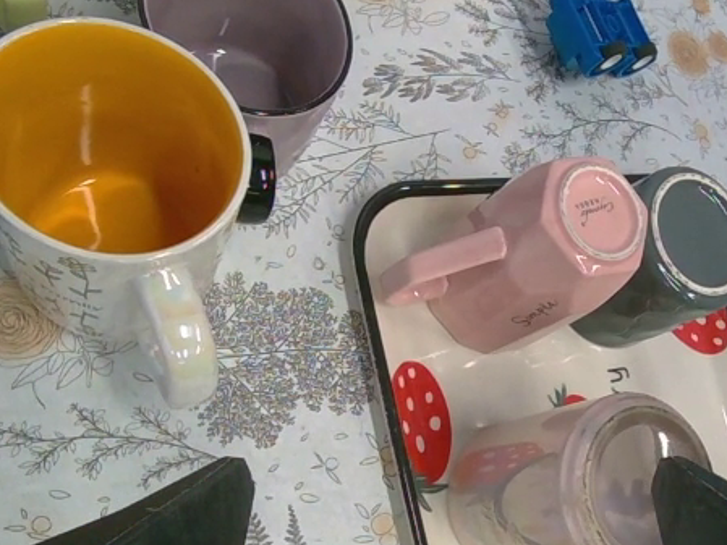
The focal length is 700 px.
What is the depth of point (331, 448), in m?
0.361
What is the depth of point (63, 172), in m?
0.305
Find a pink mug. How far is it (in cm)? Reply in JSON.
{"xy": [512, 278], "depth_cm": 32.9}
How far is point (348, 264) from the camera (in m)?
0.385
